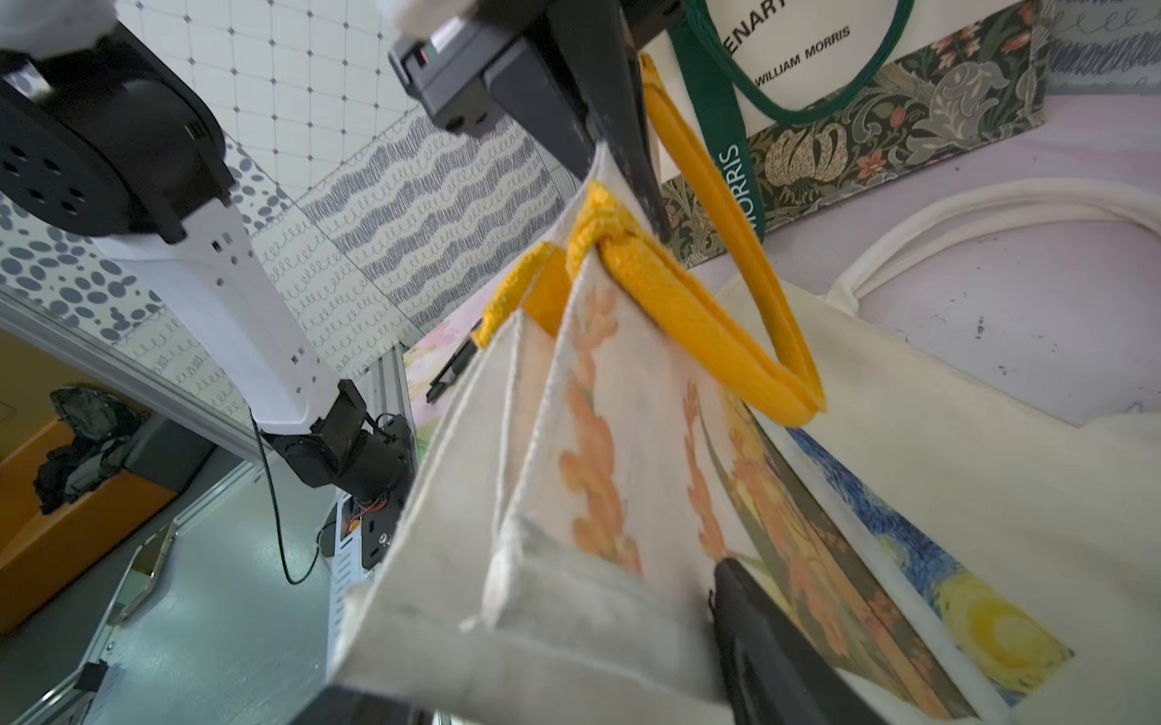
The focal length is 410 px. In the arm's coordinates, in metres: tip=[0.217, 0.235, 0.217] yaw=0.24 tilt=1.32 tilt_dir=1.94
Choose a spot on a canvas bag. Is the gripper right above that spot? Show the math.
Canvas bag: pixel (1034, 494)
Where the gripper would land: (740, 723)
Gap right in the picture ≈ 0.178 m
Gap up in the picture ≈ 0.079 m
Picture right, in the arm's axes = (cos(yaw), sin(yaw)) = (cos(0.24), sin(0.24)) = (0.971, 0.238)
Picture up, in the arm's axes = (-sin(yaw), cos(yaw)) = (-0.238, 0.971)
Move = gap right · picture right + gap up · picture up = 0.178 · (0.971, 0.238) + 0.079 · (-0.238, 0.971) = (0.154, 0.119) m
New position = tip + move = (0.217, 0.235) + (0.154, 0.119) = (0.371, 0.354) m
Distance to move = √(0.154² + 0.119²) = 0.195 m
Lined up (within 0.02 m)? 0.195 ≥ 0.02, so no
